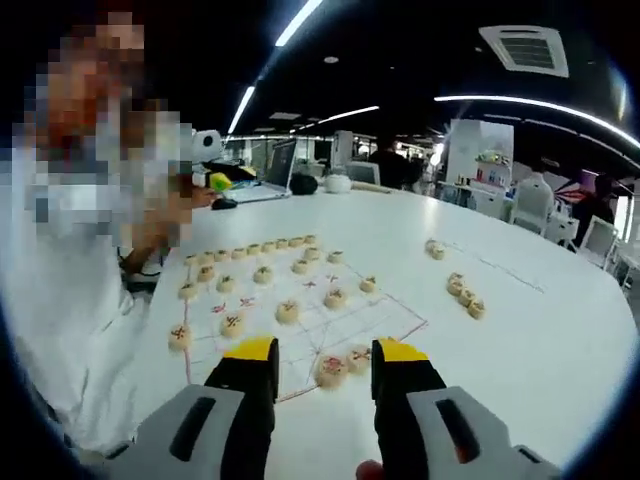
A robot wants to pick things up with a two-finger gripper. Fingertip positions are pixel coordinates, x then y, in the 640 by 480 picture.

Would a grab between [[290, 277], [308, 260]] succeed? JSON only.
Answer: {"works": true}

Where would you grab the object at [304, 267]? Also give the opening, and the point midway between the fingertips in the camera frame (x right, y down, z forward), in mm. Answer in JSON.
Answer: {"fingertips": [[286, 268], [315, 268]], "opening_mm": 45, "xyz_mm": [-36, 41, 324]}

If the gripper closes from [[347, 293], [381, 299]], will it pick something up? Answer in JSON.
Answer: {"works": false, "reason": "misses"}

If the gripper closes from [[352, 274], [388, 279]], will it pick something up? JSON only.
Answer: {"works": false, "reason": "misses"}

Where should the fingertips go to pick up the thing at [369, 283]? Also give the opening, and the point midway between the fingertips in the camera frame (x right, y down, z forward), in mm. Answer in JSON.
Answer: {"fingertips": [[353, 284], [382, 288]], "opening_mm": 40, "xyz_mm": [60, 61, 282]}

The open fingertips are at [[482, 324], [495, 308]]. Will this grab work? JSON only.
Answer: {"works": false, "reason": "slips"}

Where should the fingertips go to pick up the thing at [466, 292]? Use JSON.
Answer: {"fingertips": [[440, 295], [483, 298]]}

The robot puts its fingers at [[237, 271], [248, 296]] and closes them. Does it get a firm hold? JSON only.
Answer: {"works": false, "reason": "misses"}

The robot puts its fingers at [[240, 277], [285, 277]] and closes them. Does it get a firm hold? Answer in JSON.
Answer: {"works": true}

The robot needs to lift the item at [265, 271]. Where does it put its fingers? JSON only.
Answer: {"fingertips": [[252, 282], [274, 272]]}

